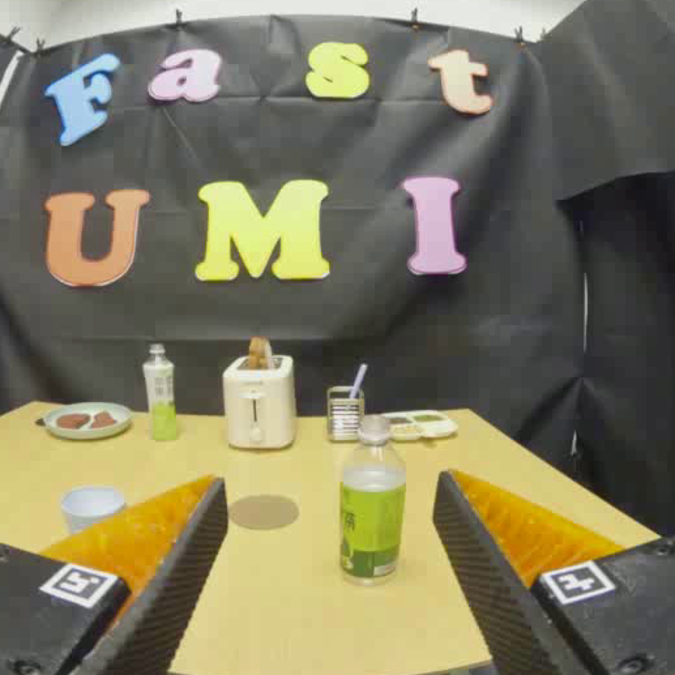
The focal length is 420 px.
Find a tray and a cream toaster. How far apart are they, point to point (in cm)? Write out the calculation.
Tray: at (422, 426), depth ≈ 81.3 cm
Cream toaster: at (259, 400), depth ≈ 74.9 cm
Difference in the image plane ≈ 32.6 cm
Depth difference = 81.3 − 74.9 = 6.4 cm
Distance = √(difference in the image plane² + depth difference²) = √(32.6² + 6.4²) = 33.2 cm
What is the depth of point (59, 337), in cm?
98.2
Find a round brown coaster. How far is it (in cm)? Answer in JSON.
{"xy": [265, 511], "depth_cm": 51.0}
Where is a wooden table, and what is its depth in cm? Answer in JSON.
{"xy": [270, 616], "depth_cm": 28.4}
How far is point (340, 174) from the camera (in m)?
1.089
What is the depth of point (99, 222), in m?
1.016
